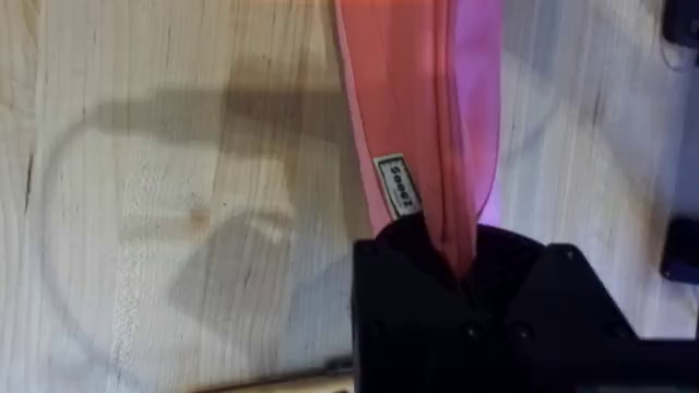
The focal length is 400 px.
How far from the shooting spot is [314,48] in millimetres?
231

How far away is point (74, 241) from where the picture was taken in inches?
8.32

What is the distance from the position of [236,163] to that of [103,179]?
0.069 meters

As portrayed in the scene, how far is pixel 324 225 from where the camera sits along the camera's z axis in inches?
9.40

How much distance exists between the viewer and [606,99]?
27.5 cm

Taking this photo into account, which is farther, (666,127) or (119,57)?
(666,127)

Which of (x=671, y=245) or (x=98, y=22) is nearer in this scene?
(x=98, y=22)

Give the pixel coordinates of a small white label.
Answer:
(398, 185)

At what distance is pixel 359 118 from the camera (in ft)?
0.695

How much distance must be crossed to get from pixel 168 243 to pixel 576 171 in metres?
0.265

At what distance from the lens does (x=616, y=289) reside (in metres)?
0.285

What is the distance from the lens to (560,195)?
0.891 ft

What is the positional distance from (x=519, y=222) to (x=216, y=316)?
200 millimetres

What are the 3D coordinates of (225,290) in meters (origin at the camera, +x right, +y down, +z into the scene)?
(-0.070, 0.052, 0.229)

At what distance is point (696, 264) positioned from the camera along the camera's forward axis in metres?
0.284

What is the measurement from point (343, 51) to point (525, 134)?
133mm

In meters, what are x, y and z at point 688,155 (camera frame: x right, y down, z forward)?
(0.251, -0.033, 0.292)

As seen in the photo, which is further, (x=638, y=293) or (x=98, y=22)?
(x=638, y=293)
